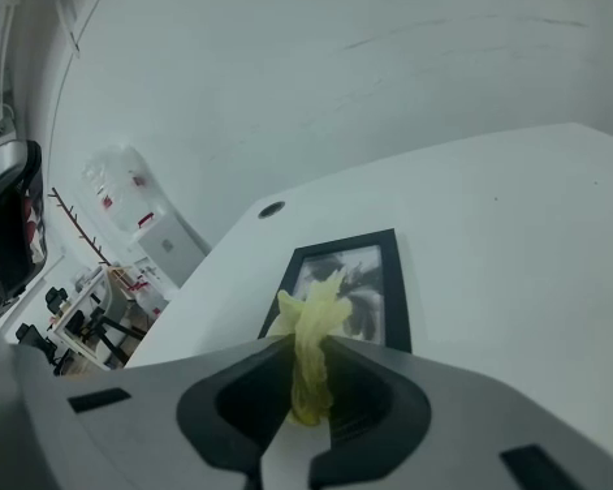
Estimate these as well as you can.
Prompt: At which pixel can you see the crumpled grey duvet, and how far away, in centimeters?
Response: I don't see any crumpled grey duvet in this image.

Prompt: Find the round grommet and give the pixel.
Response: <272, 209>

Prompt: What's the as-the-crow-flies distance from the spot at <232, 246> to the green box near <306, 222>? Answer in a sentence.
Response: I'd need a view that shows the green box, and this one doesn't.

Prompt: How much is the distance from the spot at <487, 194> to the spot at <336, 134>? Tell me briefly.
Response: ~52.6 centimeters

